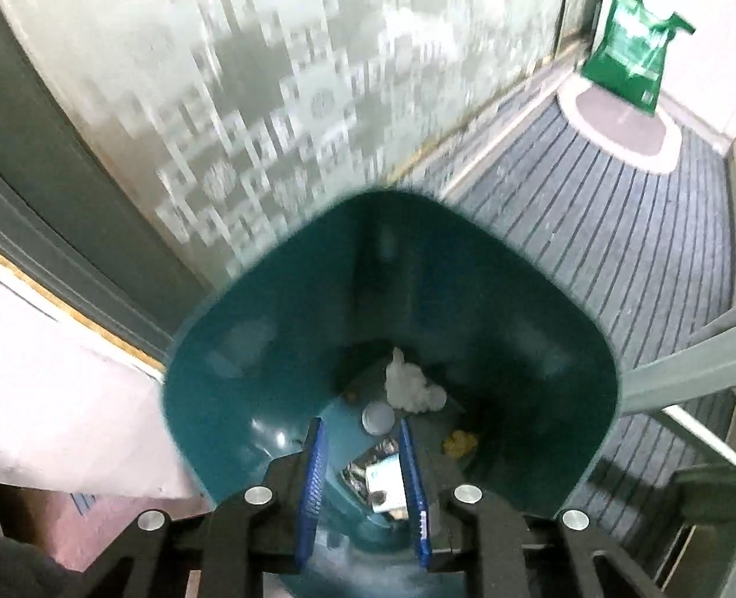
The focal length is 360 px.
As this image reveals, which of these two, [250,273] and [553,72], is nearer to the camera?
[250,273]

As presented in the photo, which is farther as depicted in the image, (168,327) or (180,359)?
(168,327)

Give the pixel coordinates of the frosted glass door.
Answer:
[245, 84]

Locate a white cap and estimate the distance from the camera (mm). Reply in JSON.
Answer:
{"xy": [377, 417], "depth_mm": 423}

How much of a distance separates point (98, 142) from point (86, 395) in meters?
0.160

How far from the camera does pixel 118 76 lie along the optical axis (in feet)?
0.434

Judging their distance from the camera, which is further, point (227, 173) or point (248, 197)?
point (248, 197)

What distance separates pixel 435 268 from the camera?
0.270 meters

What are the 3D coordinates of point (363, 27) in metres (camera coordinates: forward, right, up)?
(0.245, -0.002, 0.236)

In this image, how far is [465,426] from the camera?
410 millimetres

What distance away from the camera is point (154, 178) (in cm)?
19.4

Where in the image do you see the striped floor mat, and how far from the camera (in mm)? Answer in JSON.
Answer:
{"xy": [626, 219], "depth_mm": 562}

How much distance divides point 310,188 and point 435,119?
8.86 inches

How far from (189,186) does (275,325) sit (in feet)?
0.401

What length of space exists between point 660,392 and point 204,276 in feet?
1.168

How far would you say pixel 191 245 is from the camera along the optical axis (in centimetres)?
25.2

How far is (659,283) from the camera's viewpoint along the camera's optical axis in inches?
19.46

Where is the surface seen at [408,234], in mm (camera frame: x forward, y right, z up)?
(260, 29, 47)

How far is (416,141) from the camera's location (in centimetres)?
42.9

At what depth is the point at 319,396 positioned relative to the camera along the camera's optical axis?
0.416 metres
